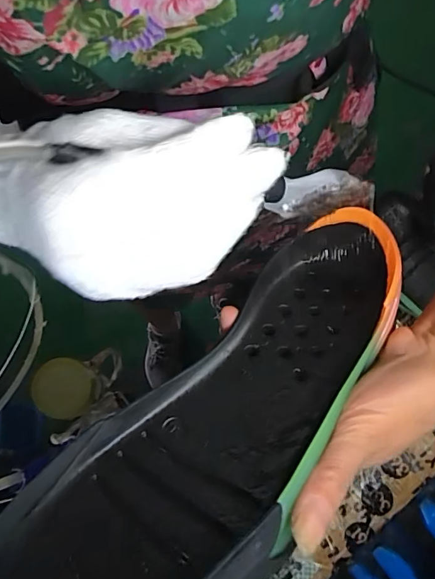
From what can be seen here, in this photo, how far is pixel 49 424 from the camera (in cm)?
112.4

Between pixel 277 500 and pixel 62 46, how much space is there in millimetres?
196

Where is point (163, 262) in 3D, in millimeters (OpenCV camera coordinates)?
(-23, -12, 193)

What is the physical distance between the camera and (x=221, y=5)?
175 mm

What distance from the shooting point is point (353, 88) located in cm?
37.1

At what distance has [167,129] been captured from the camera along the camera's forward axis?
0.20 m

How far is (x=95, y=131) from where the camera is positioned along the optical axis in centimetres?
19.5

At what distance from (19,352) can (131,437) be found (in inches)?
10.92

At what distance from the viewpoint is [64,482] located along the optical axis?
209 mm

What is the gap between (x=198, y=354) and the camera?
120.8 cm

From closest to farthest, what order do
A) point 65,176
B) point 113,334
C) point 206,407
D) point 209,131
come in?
1. point 65,176
2. point 209,131
3. point 206,407
4. point 113,334

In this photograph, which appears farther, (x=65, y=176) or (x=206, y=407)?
(x=206, y=407)

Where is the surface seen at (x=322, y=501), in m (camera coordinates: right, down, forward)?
(0.042, 0.086, 0.179)

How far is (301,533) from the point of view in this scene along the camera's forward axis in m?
0.17

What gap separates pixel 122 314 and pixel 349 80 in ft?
3.56

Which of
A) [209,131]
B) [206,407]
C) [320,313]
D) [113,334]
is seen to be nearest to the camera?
[209,131]

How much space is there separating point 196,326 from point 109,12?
3.546ft

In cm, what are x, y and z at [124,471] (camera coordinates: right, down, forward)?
(-4.5, 8.9, 21.6)

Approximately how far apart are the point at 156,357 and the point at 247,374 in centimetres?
98.1

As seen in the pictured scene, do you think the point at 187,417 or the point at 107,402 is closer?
the point at 187,417

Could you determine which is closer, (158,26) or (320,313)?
(158,26)

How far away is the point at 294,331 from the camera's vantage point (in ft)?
0.83

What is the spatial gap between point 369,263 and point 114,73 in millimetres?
179
